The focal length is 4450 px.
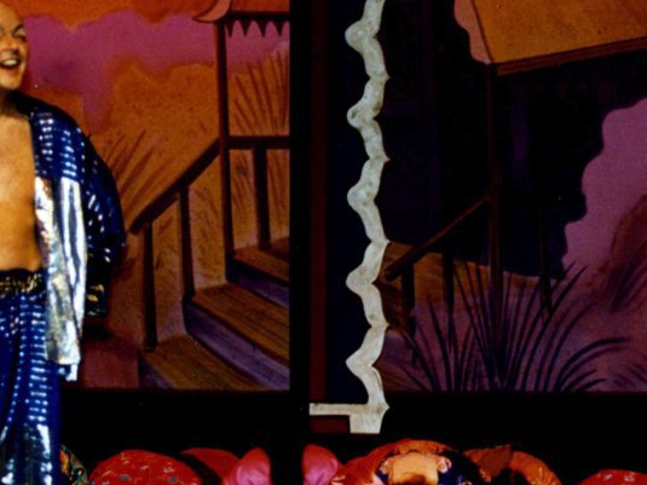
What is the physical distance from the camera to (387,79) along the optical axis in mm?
14818

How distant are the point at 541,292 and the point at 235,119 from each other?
1239 mm

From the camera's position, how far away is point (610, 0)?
1446 centimetres

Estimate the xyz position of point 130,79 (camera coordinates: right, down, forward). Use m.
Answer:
(-0.66, -0.55, 15.15)

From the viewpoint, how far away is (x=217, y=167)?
49.4 feet

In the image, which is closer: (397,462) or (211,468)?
(397,462)

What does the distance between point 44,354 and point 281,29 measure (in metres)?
5.77

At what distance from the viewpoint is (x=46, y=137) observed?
373 inches

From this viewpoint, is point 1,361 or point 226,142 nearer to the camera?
point 1,361

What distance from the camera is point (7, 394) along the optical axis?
924 cm

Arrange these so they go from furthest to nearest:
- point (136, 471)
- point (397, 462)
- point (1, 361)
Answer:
point (136, 471)
point (397, 462)
point (1, 361)

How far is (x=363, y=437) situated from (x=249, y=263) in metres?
0.72

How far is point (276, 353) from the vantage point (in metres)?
15.0

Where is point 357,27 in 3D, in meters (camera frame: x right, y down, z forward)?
(0.11, -0.72, 14.84)

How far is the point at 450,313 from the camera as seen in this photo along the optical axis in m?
14.7

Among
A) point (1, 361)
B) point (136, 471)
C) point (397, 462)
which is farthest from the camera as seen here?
point (136, 471)

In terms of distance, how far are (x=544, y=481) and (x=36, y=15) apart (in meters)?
2.78

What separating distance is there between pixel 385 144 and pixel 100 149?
1.00 meters

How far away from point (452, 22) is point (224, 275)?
1.17m

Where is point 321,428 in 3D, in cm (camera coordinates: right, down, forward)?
(-1, 62, 1489)

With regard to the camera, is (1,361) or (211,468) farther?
(211,468)

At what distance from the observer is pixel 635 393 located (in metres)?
14.5

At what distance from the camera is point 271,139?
49.2 feet
